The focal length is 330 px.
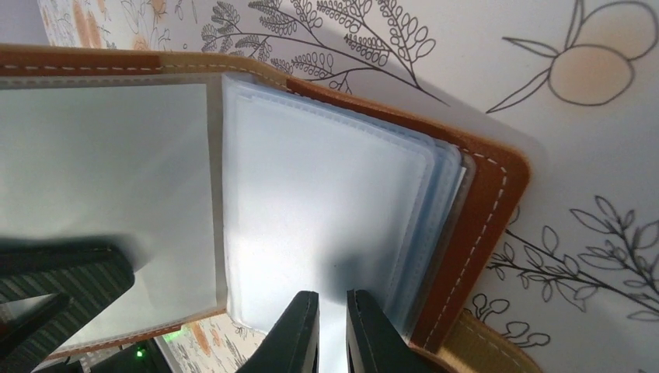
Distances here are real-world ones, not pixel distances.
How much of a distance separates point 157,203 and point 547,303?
101 millimetres

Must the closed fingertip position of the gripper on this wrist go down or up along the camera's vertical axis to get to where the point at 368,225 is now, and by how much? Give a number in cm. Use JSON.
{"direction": "up", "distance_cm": 2.5}

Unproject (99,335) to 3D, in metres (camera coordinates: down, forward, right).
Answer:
(0.050, 0.112, -0.079)

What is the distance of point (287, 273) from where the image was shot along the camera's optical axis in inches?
4.25

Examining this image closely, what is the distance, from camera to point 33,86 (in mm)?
72

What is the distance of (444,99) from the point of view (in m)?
0.07

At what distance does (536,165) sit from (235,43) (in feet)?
0.35

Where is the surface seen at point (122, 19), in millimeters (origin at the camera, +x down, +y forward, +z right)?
(-104, 202, -127)

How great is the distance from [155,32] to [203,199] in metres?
0.12

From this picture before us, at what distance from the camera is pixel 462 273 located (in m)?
0.07

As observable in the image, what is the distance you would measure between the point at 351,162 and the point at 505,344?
5.4 centimetres

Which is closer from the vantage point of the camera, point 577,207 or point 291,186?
point 577,207

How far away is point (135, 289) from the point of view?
0.11m

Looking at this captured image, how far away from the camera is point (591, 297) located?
0.06 meters

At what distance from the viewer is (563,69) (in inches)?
2.14

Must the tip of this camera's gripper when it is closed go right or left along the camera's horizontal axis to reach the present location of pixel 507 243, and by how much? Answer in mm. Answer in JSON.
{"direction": "right", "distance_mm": 35}

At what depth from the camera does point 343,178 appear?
8.2cm

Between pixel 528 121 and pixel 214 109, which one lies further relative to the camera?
pixel 214 109

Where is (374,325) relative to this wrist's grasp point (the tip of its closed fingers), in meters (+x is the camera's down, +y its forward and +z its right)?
(-0.005, -0.026, 0.007)

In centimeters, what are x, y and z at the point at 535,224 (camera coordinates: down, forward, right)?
(0.7, 6.4, 3.9)

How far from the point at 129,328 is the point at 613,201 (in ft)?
0.47

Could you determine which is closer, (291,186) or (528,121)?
(528,121)

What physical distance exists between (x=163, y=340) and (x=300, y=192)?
40.1 cm

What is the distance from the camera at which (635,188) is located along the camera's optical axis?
5.2cm

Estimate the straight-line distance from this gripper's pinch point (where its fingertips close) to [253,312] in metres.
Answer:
0.05
